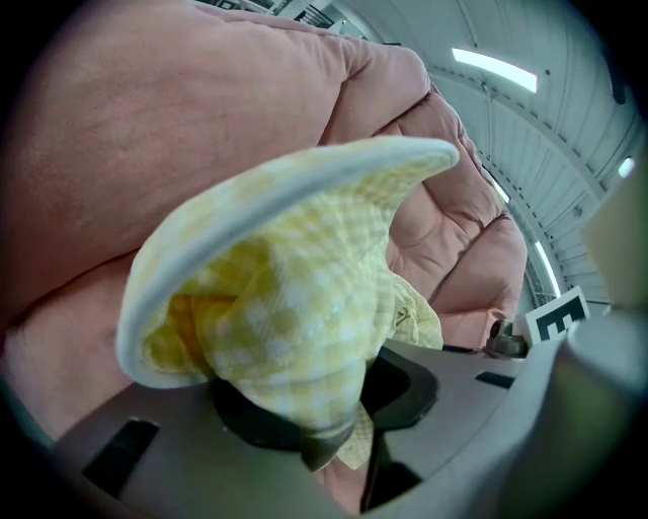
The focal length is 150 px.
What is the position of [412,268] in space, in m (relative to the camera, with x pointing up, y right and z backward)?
(-0.016, 0.172, -0.278)

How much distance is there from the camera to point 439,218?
0.934 feet

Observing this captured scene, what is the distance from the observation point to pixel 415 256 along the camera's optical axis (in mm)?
282

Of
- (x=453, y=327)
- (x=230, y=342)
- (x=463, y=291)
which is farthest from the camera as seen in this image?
(x=463, y=291)

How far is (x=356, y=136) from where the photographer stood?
0.21 m

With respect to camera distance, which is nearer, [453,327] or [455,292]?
[453,327]

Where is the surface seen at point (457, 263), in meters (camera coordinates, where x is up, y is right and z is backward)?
(-0.007, 0.304, -0.290)

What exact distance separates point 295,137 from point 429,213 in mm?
293

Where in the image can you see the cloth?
(293, 273)

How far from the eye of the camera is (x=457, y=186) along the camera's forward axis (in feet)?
0.82

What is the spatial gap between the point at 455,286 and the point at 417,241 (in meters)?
0.13

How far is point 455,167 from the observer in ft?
0.77

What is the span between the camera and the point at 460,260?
0.29 metres

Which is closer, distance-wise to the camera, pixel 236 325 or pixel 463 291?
pixel 236 325

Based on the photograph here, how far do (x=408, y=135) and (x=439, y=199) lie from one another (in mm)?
151

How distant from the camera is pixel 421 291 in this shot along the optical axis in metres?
0.27

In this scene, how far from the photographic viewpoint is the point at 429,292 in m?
0.28

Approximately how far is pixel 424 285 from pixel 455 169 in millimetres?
256
